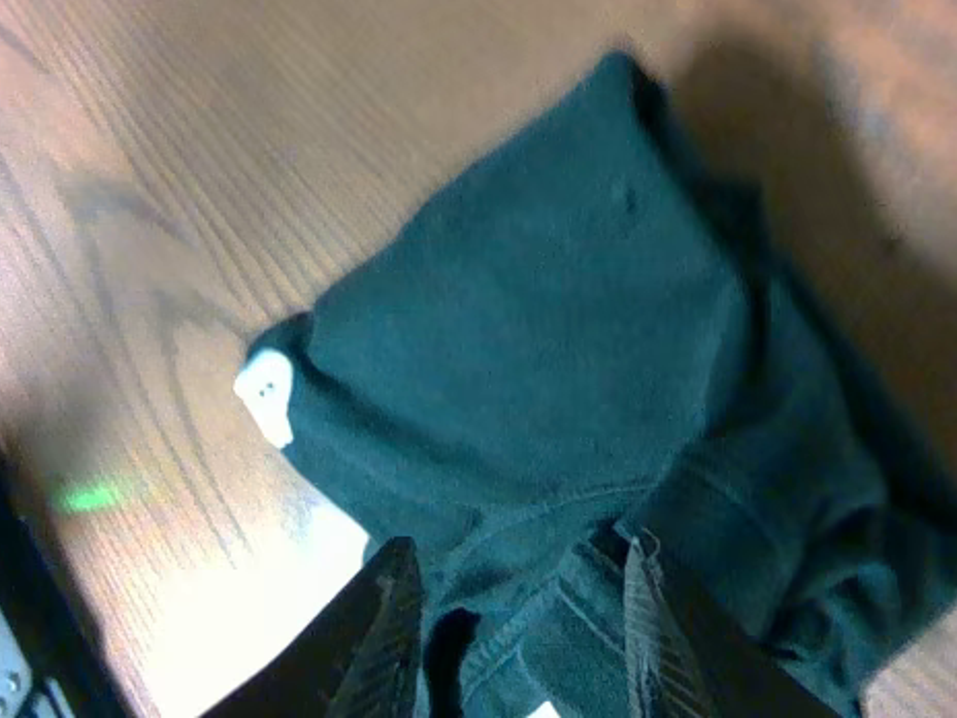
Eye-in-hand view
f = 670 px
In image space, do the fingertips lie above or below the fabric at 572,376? below
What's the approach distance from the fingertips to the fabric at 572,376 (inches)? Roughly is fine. 3 inches
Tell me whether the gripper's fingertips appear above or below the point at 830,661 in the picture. above
